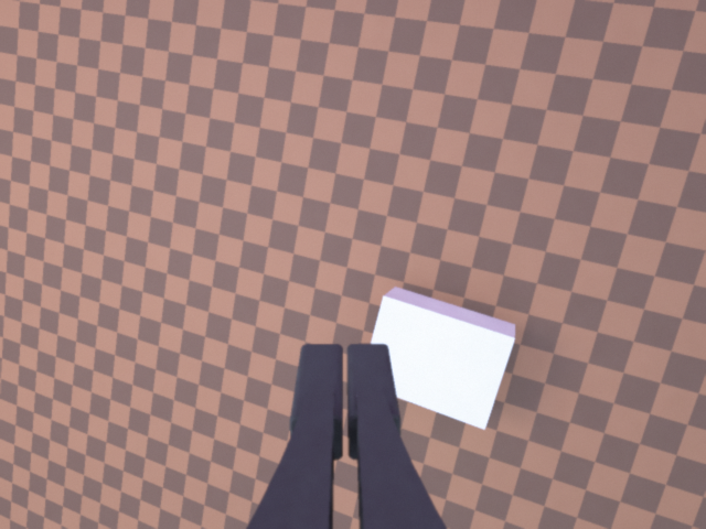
**Give me the direct distance from the point at (234, 122) to the block located at (444, 354). Measure in metres.**
Roughly 0.161 m

**What's the distance from my viewpoint to the block located at (444, 354)? Measure in metres.**
Roughly 0.234 m

**Is it the point at (495, 330) or the point at (182, 269) that's farther from the camera?**
The point at (182, 269)

**Find the distance between the point at (407, 247) and the camera. Measure in metres.**
Roughly 0.256 m

**how far away is the point at (234, 122) from the camera in this shot
Measure in metres.**
Roughly 0.275 m

**Please tell me the depth of the point at (6, 301) as seen from the camera. Measure in metres.**
Roughly 0.345 m

